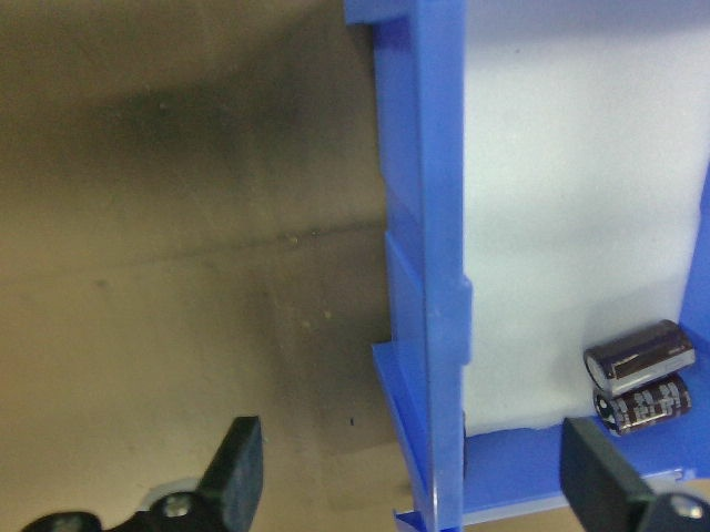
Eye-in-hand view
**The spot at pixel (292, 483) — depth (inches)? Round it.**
roughly 14 in

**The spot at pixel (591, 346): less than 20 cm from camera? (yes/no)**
no

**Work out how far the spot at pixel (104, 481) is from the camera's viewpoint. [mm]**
roughly 327 mm

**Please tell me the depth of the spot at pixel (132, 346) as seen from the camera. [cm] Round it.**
roughly 29 cm

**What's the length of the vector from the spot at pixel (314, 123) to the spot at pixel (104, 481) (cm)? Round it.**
roughly 26 cm

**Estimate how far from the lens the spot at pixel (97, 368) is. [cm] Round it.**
roughly 30 cm

